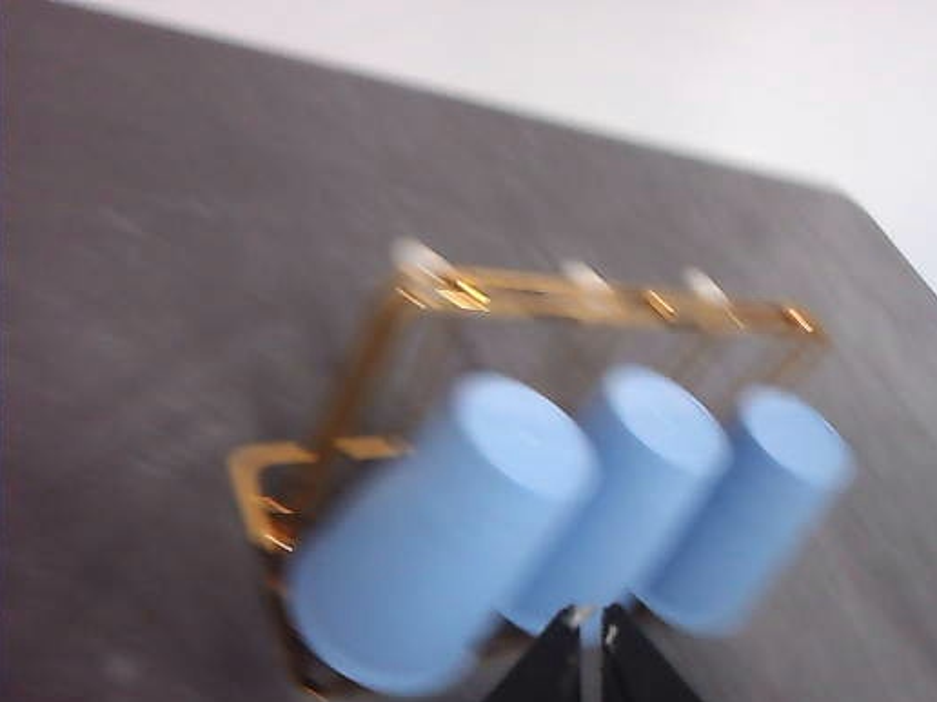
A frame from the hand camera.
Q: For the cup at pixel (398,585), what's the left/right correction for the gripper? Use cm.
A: left by 6.9 centimetres
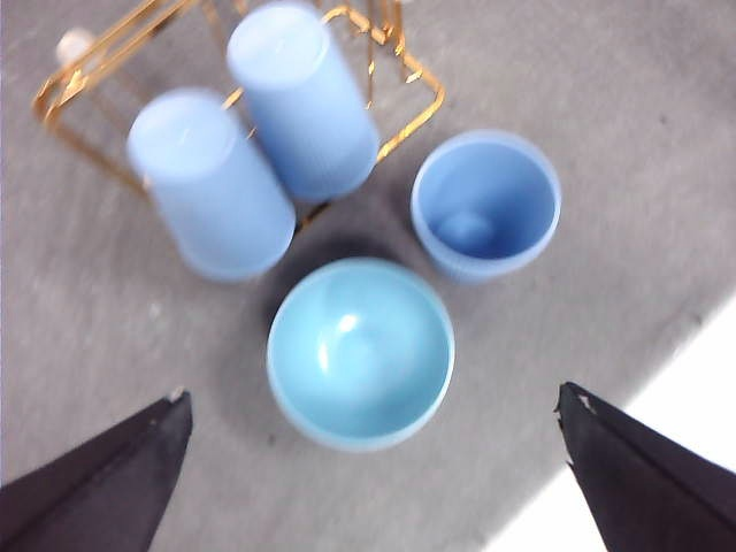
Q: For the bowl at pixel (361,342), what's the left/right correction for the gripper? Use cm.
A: left by 1.2 centimetres
